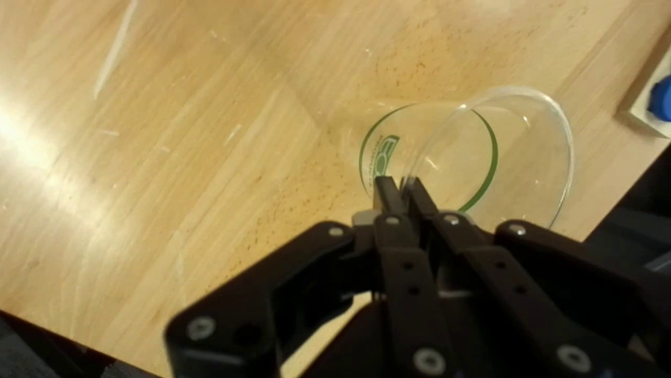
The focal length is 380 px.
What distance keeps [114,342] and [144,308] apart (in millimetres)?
35

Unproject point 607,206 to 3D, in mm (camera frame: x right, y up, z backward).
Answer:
(237, -19, -338)

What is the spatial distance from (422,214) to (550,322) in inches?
2.55

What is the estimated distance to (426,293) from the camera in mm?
88

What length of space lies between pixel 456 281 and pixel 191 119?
0.676ft

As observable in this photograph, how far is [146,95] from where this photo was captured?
24.4 cm

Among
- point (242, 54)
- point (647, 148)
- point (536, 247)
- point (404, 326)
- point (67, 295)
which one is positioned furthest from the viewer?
point (647, 148)

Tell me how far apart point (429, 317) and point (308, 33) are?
0.217 m

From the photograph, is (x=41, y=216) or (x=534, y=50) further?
(x=534, y=50)

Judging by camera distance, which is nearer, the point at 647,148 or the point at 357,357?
the point at 357,357

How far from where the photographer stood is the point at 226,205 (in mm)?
274

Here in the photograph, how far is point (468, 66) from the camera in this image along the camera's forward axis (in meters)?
0.279

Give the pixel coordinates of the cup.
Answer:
[487, 152]

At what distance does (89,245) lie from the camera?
0.865 feet

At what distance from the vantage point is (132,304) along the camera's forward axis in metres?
0.282

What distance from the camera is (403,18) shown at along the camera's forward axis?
261 mm

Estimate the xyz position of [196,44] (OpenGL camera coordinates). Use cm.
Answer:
(-8.9, 8.8, -24.1)

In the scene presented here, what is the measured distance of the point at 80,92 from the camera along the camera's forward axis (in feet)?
0.776
